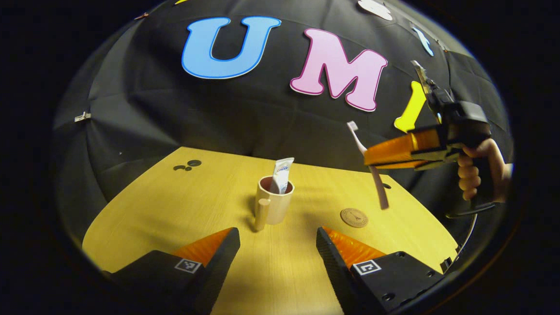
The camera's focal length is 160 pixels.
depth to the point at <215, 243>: 9.9 cm.
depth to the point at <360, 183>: 57.8 cm.
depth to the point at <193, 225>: 26.0 cm.
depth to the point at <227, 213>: 32.4 cm.
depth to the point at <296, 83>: 45.3 cm.
